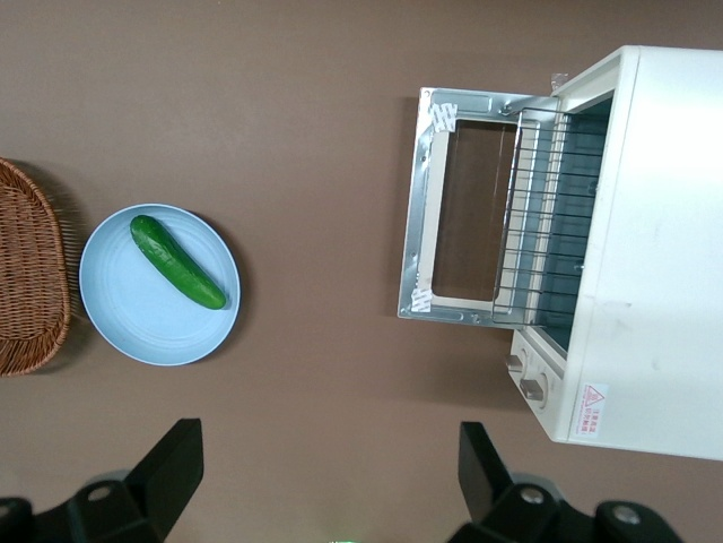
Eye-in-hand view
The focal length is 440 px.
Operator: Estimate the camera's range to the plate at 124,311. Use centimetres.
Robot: The plate at 124,311 sits about 61.6 centimetres away.
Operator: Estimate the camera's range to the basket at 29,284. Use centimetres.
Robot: The basket at 29,284 sits about 61.8 centimetres away.
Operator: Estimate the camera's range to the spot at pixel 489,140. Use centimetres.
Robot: The spot at pixel 489,140 sits about 56.7 centimetres away.
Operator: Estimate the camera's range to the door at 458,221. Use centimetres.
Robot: The door at 458,221 sits about 58.7 centimetres away.
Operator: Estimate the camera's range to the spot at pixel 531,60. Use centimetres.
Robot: The spot at pixel 531,60 sits about 54.6 centimetres away.
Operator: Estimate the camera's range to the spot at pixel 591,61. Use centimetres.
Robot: The spot at pixel 591,61 sits about 54.1 centimetres away.
